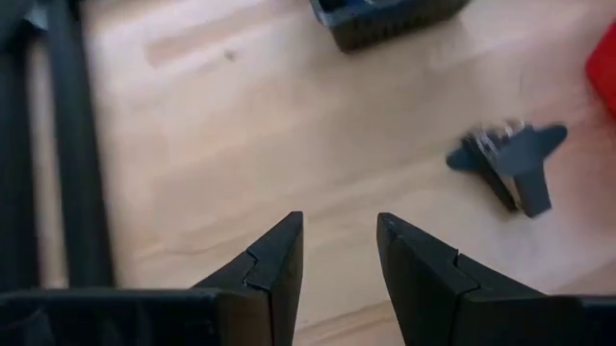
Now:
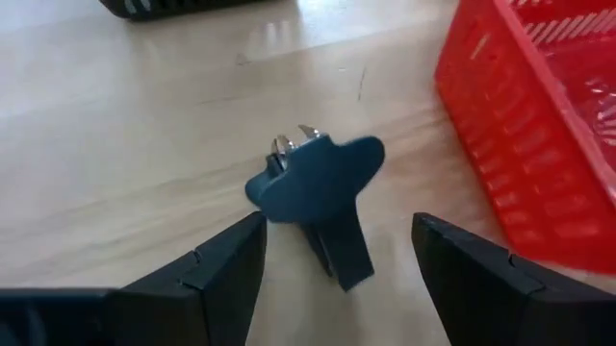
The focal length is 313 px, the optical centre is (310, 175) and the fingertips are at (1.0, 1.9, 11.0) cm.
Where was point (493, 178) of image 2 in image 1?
out of view
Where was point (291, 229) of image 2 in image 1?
[472, 179]
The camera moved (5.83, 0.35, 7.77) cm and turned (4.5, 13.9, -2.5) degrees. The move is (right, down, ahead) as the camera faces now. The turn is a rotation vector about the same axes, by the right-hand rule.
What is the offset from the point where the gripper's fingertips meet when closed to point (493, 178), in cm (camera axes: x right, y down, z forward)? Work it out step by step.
In image 1: out of view, so can't triangulate
Depth: about 12.0 cm
Right of the camera = (x - centre x) * depth / focal length = (493 - 310) * 12.0 / 313 = 7.0 cm
Down from the camera = (y - centre y) * depth / focal length = (178 - 175) * 12.0 / 313 = 0.1 cm
Offset = (right, down, depth) - fingertips = (7.0, 0.1, 12.0) - (1.0, 1.9, 11.0) = (6.0, -1.8, 1.0) cm
Would the fingertips close on that exact spot? no
